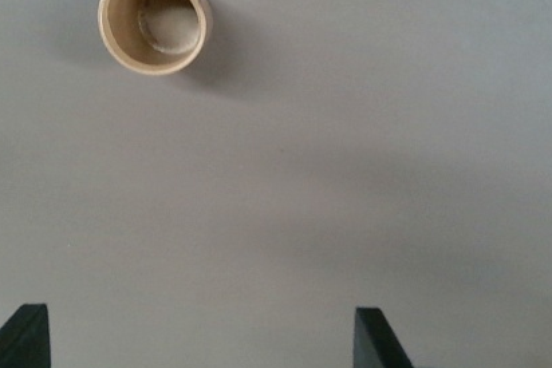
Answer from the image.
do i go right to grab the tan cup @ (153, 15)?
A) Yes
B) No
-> B
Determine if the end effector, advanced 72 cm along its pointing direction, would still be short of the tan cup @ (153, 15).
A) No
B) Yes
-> A
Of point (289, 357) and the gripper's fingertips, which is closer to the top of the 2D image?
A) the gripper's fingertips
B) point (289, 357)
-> A
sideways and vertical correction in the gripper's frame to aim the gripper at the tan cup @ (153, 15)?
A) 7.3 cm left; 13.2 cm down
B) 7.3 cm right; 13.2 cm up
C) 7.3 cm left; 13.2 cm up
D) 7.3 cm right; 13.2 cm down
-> C
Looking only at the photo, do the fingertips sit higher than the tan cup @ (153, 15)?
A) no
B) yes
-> A
